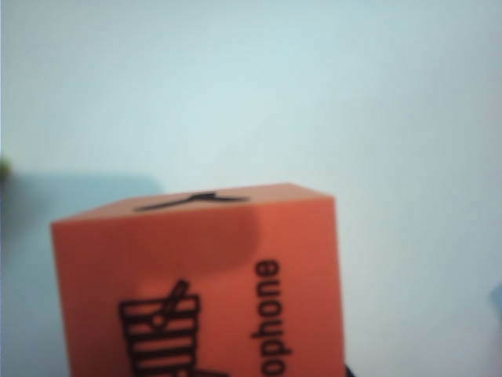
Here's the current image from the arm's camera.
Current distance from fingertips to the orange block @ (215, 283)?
Roughly 35 mm
